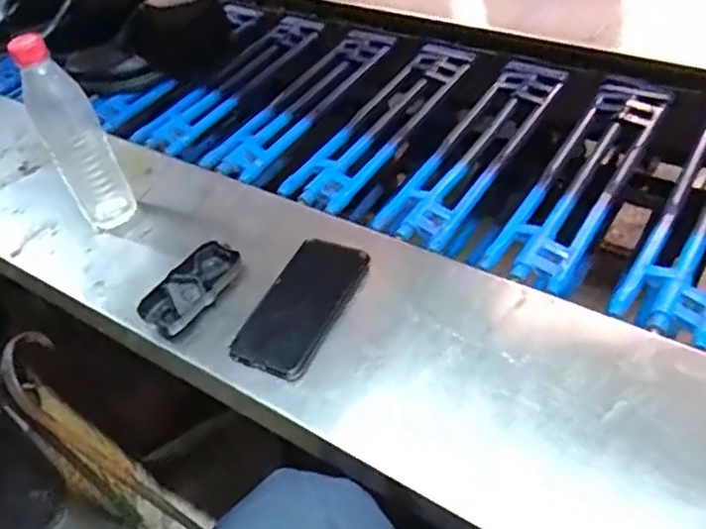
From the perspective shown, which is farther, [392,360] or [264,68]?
[264,68]

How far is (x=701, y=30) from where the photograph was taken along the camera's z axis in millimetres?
1243

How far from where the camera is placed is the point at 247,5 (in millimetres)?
1252

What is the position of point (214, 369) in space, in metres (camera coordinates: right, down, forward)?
(-0.129, 0.098, 0.605)

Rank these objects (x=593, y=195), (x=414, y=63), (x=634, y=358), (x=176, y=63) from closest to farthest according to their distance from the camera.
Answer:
1. (x=634, y=358)
2. (x=593, y=195)
3. (x=414, y=63)
4. (x=176, y=63)

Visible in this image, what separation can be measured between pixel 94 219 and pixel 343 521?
0.489m

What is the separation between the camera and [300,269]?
67.1cm

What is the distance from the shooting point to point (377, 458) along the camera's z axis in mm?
532

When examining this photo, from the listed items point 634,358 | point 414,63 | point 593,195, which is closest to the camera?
point 634,358

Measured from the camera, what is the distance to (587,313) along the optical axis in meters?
0.595

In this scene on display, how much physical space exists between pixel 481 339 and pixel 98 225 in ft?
1.527

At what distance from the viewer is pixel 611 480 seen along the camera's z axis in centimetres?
49.0

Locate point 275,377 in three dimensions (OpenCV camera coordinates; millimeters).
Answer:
(-71, 104, 592)

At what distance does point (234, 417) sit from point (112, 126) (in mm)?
633

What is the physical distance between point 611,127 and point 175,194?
57.5 centimetres

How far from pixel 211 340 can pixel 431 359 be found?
0.214m

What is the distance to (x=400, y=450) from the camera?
0.532 meters

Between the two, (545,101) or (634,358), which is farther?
(545,101)

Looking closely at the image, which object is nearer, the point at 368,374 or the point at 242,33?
the point at 368,374

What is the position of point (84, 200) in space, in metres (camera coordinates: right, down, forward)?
(-0.316, -0.075, 0.763)

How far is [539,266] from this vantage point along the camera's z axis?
2.284ft

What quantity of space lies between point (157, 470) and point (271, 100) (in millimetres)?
800

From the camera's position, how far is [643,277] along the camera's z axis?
67.8 cm
